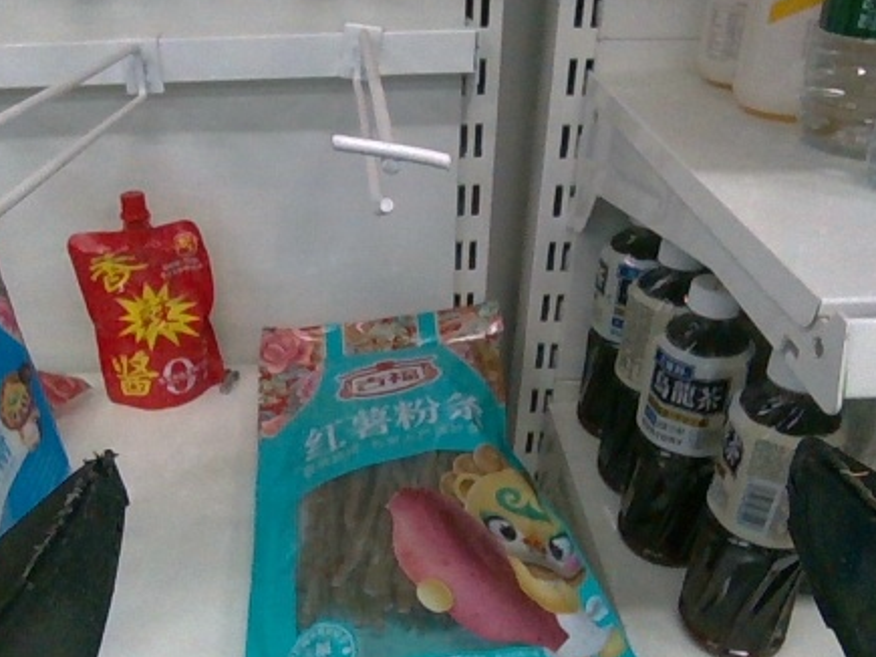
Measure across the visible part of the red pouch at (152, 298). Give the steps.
Real span ≈ 9.4 cm
Edges: (90, 315), (212, 282)
Apparent span = √((212 − 90)² + (315 − 282)²) = 126 px
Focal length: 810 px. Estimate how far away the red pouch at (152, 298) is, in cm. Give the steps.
Distance from the camera = focal length × real span ÷ apparent span = 810 × 9.4 ÷ 126 = 60.4 cm
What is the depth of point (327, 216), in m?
0.640
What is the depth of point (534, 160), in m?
0.646
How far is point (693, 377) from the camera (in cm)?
48.8
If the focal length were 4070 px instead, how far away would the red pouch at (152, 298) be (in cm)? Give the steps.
Distance from the camera = focal length × real span ÷ apparent span = 4070 × 9.4 ÷ 126 = 303.6 cm
